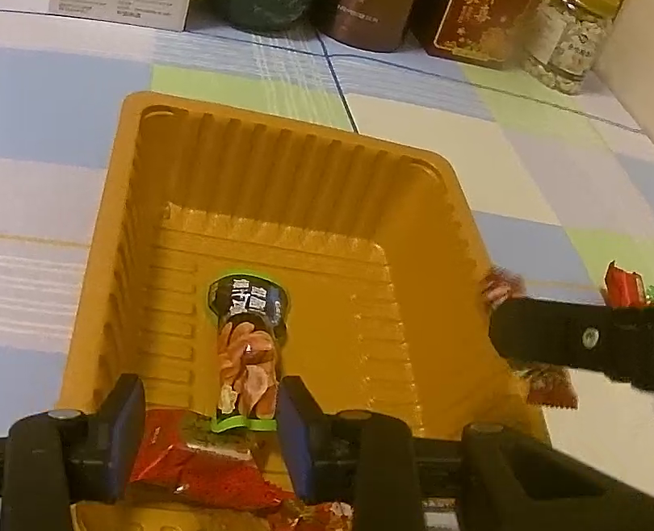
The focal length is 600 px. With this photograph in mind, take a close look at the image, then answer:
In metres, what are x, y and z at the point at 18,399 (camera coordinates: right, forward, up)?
(-0.141, 0.249, -0.064)

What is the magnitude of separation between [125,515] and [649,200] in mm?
602

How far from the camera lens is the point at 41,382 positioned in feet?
0.853

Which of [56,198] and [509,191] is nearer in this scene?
[56,198]

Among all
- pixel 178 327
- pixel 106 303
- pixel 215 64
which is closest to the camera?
pixel 106 303

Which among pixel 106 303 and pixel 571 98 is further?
pixel 571 98

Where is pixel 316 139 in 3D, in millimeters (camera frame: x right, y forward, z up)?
(-6, 361, 76)

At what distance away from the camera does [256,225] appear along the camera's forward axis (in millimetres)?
382

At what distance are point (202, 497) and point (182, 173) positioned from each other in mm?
198

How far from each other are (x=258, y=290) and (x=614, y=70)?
0.717 meters

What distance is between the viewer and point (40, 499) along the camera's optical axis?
0.226 feet

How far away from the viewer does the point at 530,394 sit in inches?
7.18

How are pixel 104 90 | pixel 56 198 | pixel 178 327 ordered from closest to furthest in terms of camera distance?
pixel 178 327
pixel 56 198
pixel 104 90

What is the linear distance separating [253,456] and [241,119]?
0.637ft

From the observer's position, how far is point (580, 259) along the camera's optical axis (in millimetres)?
475

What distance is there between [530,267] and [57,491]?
0.420 m

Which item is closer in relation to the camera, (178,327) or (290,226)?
(178,327)

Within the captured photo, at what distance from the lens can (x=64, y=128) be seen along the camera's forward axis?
1.265 feet

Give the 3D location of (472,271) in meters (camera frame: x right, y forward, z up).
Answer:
(0.082, 0.331, -0.004)

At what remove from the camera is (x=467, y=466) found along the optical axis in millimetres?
92

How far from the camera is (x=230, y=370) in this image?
263mm

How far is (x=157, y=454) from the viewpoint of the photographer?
9.02 inches

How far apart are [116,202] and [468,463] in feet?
0.718
